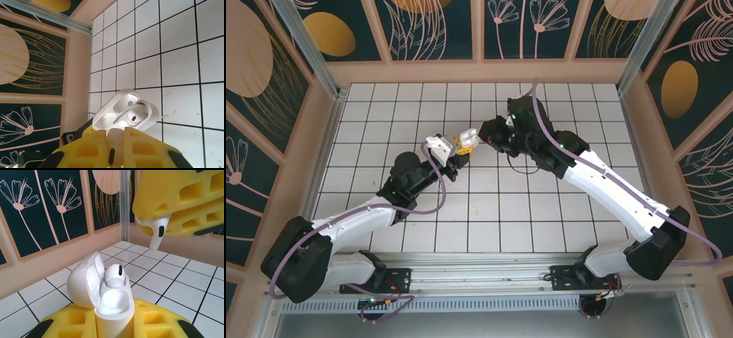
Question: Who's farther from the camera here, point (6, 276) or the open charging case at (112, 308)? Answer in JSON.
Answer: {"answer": "point (6, 276)"}

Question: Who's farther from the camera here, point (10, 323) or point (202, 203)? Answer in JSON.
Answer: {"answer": "point (10, 323)"}

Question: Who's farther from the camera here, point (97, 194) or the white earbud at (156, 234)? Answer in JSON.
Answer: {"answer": "point (97, 194)"}

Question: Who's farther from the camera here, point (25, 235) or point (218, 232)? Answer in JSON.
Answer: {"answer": "point (218, 232)"}

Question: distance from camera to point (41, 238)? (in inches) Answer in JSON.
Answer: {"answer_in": 20.4}

